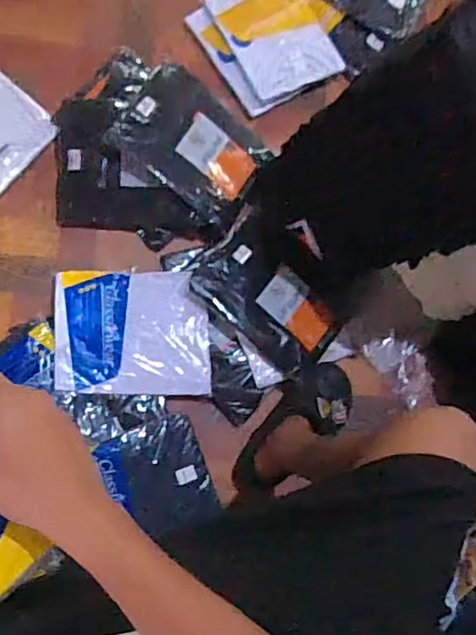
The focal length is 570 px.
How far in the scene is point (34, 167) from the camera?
3.457ft

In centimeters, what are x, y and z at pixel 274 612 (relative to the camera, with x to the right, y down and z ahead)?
(5.4, 48.5, 86.5)

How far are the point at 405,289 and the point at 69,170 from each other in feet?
2.110

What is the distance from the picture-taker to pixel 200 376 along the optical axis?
3.289 feet

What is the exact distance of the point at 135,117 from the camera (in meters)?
1.064

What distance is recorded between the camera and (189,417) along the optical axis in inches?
38.65

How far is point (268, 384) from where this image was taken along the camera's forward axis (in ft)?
3.387

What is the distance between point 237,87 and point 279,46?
0.335ft

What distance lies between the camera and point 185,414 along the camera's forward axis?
98.1cm

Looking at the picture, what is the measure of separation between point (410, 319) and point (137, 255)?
0.519 metres

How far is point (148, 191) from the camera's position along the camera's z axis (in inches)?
41.81

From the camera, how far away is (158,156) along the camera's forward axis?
1.064m

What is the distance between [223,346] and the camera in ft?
3.366

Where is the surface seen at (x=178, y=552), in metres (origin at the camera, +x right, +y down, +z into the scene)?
(-0.106, 0.412, 0.917)

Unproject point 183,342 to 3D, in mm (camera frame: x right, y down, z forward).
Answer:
(-106, 59, 1002)
